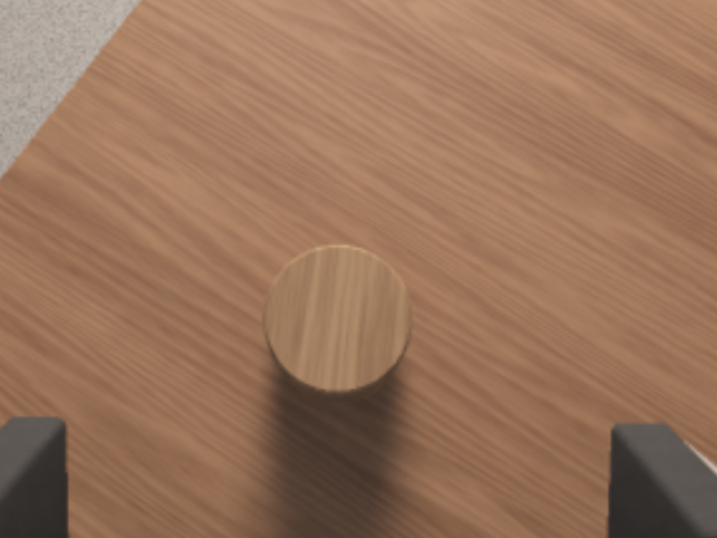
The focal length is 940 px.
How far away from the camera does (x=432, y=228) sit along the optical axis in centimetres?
33.0

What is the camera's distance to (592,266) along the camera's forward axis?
12.96 inches

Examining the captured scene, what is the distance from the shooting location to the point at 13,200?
32.8 cm

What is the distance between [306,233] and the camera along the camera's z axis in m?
0.33

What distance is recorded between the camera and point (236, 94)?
1.112 ft

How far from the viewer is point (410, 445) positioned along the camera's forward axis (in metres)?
0.32

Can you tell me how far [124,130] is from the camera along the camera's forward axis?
0.34m

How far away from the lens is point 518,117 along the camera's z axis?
1.116 ft
